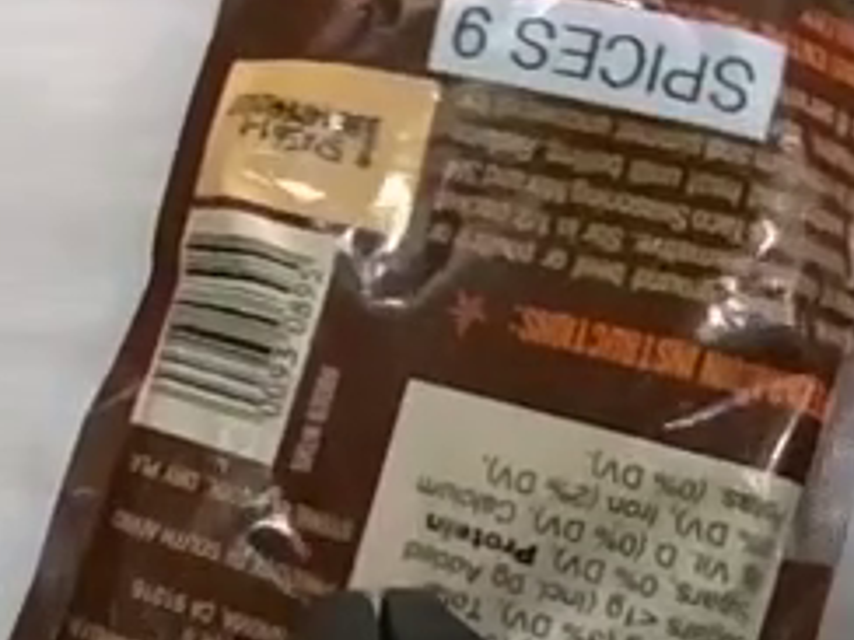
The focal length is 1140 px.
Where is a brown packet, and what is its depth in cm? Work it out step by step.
Pixel: (565, 166)
Edges: (125, 340), (837, 549)
Span in pixels = √((837 - 125)² + (549 - 340)²) = 742 px
True span ≈ 7.6 cm
Depth = focal length × true span / span in pixels = 1140 × 7.6 / 742 = 11.7 cm
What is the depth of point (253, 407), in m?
0.12
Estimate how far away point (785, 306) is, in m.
0.11
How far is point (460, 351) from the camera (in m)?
0.11
